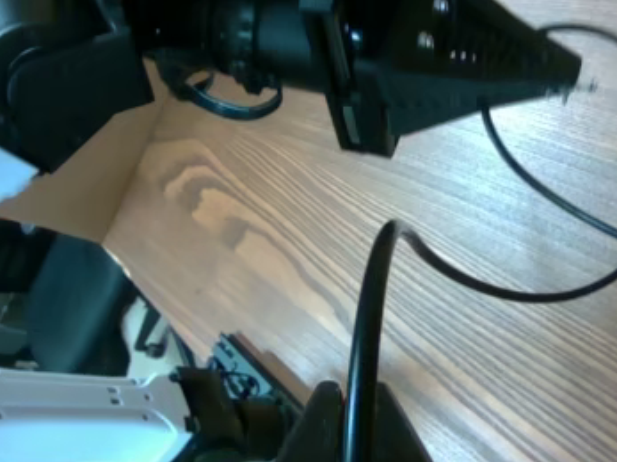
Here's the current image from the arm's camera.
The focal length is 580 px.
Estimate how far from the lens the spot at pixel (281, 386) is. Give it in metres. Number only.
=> 0.648
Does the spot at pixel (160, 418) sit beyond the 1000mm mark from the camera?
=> nope
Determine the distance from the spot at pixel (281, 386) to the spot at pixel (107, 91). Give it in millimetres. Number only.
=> 460
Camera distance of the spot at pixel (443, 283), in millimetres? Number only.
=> 540
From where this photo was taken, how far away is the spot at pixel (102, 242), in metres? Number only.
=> 1.010
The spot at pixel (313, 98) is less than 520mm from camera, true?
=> nope
